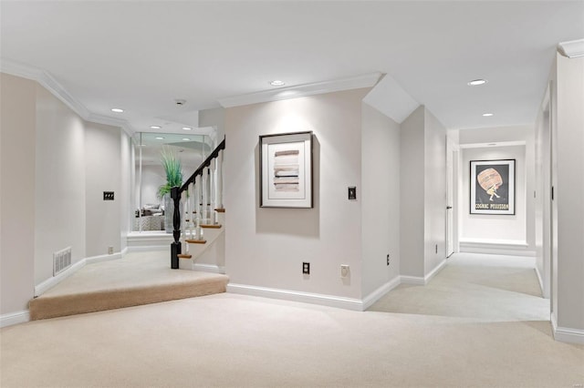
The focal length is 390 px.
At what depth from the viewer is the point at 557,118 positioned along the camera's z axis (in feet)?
10.2

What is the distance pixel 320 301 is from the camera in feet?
13.5

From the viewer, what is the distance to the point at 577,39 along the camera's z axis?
2.91 metres

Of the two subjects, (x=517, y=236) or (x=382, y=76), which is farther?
(x=517, y=236)

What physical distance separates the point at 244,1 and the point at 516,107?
4.38 meters

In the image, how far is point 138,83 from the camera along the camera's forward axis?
4.03m

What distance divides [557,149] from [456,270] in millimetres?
3502

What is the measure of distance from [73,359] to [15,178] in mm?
1805

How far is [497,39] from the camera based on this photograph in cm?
293

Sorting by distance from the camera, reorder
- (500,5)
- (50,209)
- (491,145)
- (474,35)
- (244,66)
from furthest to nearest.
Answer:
(491,145), (50,209), (244,66), (474,35), (500,5)

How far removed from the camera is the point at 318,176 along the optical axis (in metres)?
4.18

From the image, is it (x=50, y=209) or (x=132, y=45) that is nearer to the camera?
(x=132, y=45)

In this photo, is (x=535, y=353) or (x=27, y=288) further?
(x=27, y=288)

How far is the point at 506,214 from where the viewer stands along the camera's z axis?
27.6 ft

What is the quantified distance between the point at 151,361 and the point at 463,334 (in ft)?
8.20

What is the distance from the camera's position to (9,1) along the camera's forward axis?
7.59 feet

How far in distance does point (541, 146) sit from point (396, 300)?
2.67 metres

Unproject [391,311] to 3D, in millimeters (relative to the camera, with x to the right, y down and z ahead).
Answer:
(1012, 1199, 3965)

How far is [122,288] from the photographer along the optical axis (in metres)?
4.12

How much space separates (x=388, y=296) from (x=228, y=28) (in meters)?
3.37

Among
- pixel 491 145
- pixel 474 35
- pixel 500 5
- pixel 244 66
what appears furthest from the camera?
pixel 491 145

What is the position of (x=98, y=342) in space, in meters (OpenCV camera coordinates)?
(-1.55, 1.19, 3.09)

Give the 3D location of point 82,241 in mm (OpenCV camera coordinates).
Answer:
(-2920, 668, 5406)
